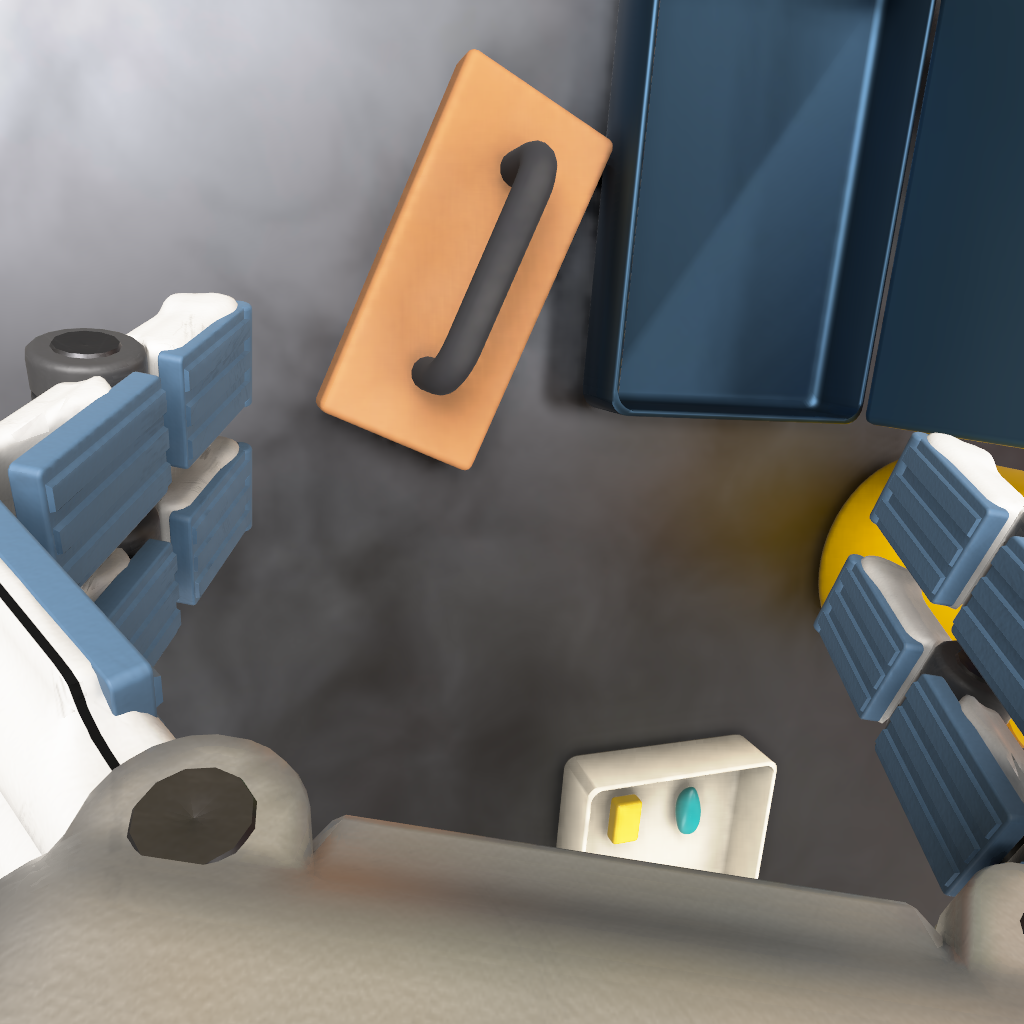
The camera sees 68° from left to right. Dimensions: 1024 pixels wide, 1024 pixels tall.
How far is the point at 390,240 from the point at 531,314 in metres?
0.056

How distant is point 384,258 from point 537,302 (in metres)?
0.057

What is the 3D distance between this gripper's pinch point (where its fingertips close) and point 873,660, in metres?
0.066

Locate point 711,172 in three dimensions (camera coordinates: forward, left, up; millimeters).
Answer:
(301, -79, 135)

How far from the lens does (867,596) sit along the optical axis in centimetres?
14.5

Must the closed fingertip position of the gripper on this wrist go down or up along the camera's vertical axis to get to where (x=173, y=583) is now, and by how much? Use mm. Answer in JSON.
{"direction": "down", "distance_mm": 18}

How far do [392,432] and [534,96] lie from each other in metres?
0.124

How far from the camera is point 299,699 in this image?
301mm

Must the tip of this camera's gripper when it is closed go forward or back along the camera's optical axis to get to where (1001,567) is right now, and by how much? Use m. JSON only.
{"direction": "back", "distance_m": 0.038}

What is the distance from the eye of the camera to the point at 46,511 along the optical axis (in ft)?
0.272

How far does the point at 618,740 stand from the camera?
36.0 cm

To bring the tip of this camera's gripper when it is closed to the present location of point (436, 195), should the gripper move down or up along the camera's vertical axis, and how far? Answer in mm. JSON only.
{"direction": "up", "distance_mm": 100}

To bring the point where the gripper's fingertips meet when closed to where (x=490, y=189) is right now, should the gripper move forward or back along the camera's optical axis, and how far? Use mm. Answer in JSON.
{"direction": "forward", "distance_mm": 112}

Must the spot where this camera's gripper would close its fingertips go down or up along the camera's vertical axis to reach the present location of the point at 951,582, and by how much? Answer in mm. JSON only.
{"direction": "down", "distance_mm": 18}

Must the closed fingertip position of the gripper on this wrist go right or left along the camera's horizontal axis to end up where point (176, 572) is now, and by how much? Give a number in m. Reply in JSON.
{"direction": "left", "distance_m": 0.067}

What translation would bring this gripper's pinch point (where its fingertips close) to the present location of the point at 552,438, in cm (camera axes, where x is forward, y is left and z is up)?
(16.2, -0.7, 2.4)

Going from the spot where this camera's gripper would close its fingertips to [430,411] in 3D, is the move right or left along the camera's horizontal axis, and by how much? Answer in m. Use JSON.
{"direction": "left", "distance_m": 0.039}

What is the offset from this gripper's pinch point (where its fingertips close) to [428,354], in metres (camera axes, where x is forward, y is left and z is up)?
(0.118, 0.039, 0.049)

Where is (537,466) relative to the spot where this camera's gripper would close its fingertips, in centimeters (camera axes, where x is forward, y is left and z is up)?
(16.3, -0.1, 1.2)

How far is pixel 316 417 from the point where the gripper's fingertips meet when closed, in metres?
0.154
